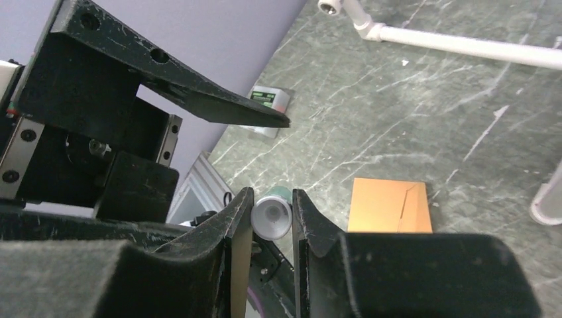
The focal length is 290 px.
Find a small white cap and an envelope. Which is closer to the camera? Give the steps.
Small white cap: pixel (272, 214), depth ≈ 13.1 cm
Envelope: pixel (389, 210), depth ≈ 47.7 cm
Comparison: 13.1 < 47.7
Closer to the camera: small white cap
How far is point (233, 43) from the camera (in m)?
0.68
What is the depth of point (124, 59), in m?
0.14
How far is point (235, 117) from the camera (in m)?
0.18
